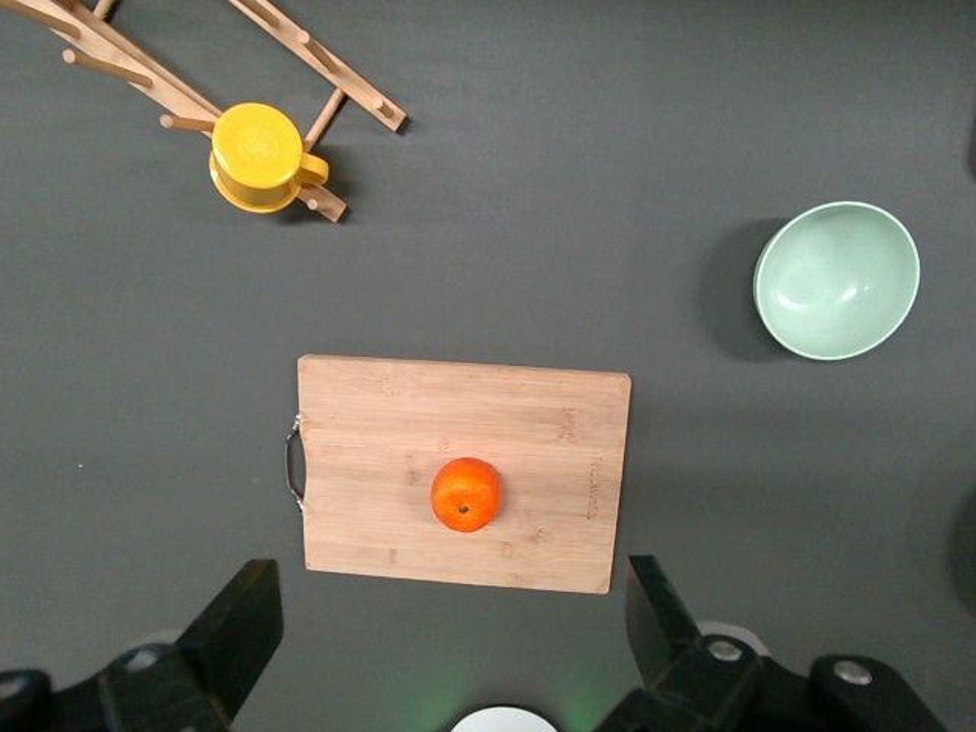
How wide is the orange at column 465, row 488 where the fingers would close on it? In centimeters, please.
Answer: 6.6 cm
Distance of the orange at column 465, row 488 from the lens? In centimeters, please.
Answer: 54.9 cm
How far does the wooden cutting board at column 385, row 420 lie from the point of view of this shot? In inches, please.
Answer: 23.5 in
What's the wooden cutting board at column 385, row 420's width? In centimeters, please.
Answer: 32.4 cm
